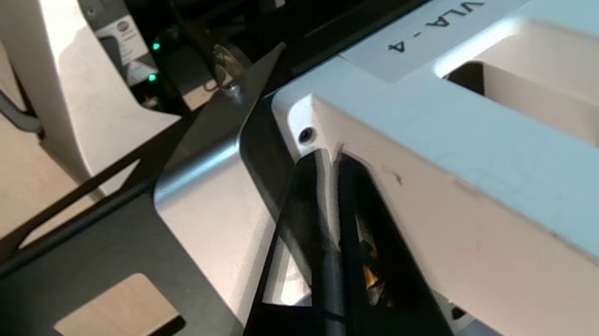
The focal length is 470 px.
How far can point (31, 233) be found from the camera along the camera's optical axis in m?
0.233

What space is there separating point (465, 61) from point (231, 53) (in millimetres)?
178

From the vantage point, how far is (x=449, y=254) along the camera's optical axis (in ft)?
0.701

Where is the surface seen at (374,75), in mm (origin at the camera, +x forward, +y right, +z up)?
(246, 39, 48)

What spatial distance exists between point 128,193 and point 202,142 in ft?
0.147

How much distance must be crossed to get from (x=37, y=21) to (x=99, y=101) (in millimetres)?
120

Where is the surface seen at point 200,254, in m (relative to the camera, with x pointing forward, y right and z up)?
(0.256, -0.055, -0.048)

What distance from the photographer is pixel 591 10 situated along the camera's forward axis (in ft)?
0.771

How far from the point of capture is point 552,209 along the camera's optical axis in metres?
0.160

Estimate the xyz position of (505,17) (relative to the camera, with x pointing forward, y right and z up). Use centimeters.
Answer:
(25.2, 11.0, 8.1)

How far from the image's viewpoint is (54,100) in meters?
0.516

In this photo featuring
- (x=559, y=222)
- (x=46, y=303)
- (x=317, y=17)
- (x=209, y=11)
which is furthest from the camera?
(x=209, y=11)

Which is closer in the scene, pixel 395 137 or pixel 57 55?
pixel 395 137

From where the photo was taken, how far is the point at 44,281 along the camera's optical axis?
22.3 centimetres

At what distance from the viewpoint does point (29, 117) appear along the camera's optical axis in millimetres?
545

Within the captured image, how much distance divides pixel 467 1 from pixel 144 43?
1.396ft

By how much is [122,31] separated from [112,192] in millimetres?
375

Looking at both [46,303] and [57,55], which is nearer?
[46,303]

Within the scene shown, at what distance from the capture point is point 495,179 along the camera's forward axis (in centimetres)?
17.6

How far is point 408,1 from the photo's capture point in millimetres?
287

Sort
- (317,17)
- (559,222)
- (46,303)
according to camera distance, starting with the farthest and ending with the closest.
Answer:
(317,17)
(46,303)
(559,222)

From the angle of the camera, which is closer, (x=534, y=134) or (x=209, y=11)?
(x=534, y=134)

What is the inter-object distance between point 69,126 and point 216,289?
1.212ft
